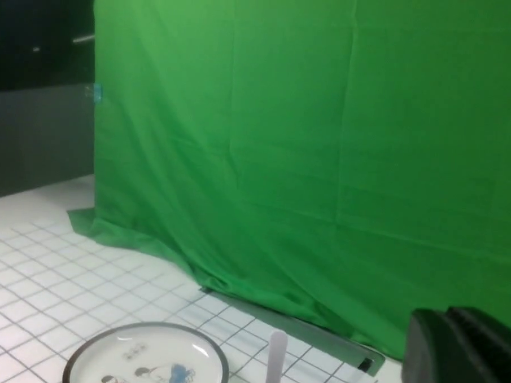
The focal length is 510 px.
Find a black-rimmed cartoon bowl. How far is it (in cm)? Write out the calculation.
Position in the image: (152, 364)
Endpoints: (67, 364), (227, 364)
Apparent size = 227 − 67 = 160 px
True size ≈ 18.5 cm
Depth = focal length × true size ÷ apparent size = 510 × 18.5 ÷ 160 = 59.0 cm
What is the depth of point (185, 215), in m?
0.862
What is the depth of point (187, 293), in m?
0.795
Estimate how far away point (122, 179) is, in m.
0.927
